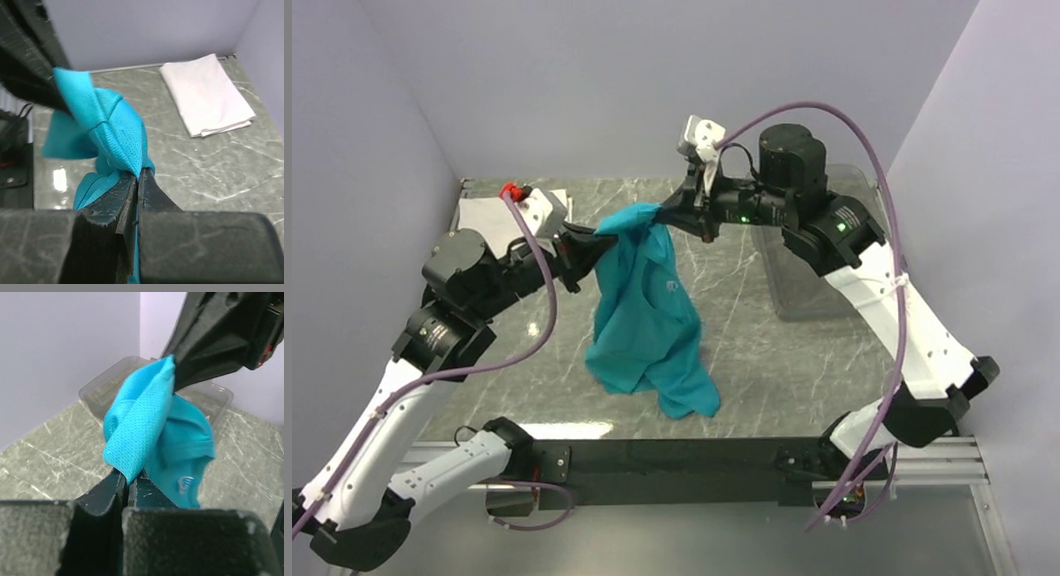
> Depth ordering question: the spot at pixel <86, 113> in front of the spot at pixel <211, 132> relative to the camera?
Yes
> Depth ordering question: the spot at pixel <213, 34> in front of the spot at pixel <98, 26> relative to the camera?
No
> Depth ordering question: the white t-shirt at pixel <206, 94> in front of the spot at pixel <77, 254> relative to the camera?
No
> Depth ordering question: the spot at pixel <179, 74> in front of the spot at pixel <207, 233> relative to the camera?
No
> Report the point-to-point distance between the spot at pixel <86, 113> and the white t-shirt at pixel <206, 94>. (in centimetres) Reply in plain English.
A straight line from the spot at pixel <86, 113> to the white t-shirt at pixel <206, 94> would be 63.1 cm long.
> How far apart, point to point, are the spot at pixel <213, 34> and the spot at pixel <179, 74> in centimetres? Reply in plain English.
In the real scene, the spot at pixel <213, 34> and the spot at pixel <179, 74> are separated by 19.9 cm, point to point.
